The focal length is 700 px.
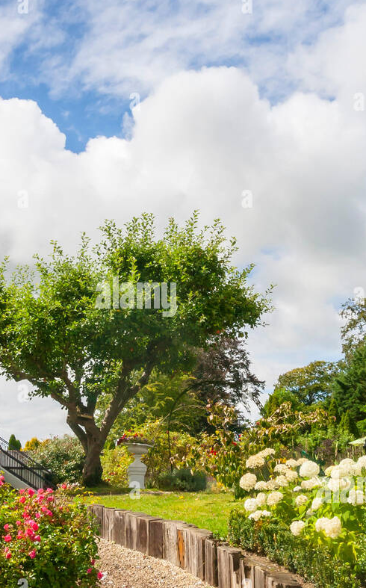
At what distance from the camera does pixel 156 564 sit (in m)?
7.91

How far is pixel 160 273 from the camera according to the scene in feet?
61.1

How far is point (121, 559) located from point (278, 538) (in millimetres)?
2430

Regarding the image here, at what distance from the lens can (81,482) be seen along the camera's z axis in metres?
17.6

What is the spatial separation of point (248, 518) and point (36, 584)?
313 cm

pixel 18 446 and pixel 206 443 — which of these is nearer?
pixel 206 443

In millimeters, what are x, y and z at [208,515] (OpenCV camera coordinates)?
(364, 3130, 9789)

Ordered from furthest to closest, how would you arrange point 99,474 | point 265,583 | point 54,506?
point 99,474
point 265,583
point 54,506

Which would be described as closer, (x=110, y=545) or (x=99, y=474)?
(x=110, y=545)

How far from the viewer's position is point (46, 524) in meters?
4.56

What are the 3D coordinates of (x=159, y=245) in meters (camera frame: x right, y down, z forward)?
(-0.65, -1.30, 19.10)

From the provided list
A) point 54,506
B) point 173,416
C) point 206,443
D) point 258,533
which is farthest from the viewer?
point 173,416

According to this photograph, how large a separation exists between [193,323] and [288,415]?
249 inches

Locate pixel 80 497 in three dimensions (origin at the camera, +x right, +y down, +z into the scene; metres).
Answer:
(-0.86, 1.72, 5.77)

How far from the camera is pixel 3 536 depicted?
4517mm

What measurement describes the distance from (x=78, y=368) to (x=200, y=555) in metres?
11.7

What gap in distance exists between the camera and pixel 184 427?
2364 centimetres

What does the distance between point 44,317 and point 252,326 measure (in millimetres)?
6269

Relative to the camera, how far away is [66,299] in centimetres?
1835

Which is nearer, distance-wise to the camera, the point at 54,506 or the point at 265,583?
the point at 54,506

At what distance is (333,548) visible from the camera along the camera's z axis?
5643 millimetres

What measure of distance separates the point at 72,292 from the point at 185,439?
535 centimetres

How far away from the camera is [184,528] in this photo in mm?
7892
